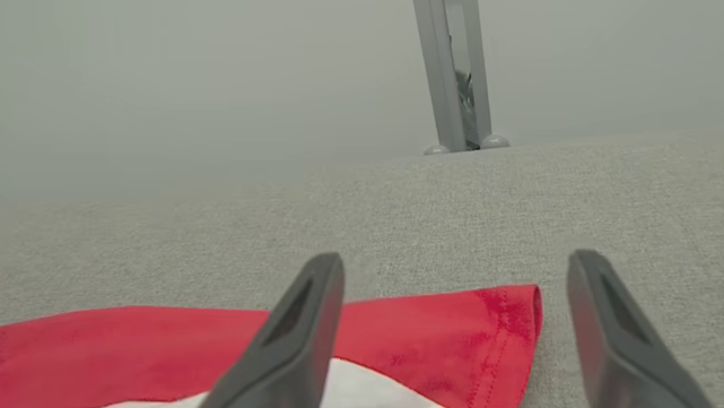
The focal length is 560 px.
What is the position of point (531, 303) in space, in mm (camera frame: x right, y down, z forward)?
(65, 38, 208)

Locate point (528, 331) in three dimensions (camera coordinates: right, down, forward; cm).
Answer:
(6.2, 4.8, 20.2)

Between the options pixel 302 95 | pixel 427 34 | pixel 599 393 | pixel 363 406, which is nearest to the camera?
pixel 599 393

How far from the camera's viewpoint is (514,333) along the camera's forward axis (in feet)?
0.669

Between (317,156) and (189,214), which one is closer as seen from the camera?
(189,214)

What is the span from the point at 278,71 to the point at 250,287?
46.0 centimetres

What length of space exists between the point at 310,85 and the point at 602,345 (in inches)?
25.97

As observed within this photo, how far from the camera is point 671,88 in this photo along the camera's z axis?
24.87 inches

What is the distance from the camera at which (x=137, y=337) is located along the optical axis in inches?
9.51

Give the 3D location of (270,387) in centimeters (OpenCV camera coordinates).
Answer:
(-1.2, 2.5, 7.7)

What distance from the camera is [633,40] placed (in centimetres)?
61.3

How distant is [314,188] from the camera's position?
15.61 inches

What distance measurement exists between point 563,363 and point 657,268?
0.074 metres

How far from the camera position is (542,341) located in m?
0.215

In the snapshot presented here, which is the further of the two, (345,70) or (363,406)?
(345,70)

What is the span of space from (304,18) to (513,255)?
0.485 m

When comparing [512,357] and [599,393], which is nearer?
[599,393]

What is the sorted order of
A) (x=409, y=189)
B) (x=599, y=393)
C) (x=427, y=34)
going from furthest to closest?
1. (x=427, y=34)
2. (x=409, y=189)
3. (x=599, y=393)

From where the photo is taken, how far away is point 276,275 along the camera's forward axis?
0.986 ft

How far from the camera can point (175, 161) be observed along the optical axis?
79.4 centimetres

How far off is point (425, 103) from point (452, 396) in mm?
547

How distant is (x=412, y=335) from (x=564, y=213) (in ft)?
0.439

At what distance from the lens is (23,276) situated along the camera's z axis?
0.369 meters
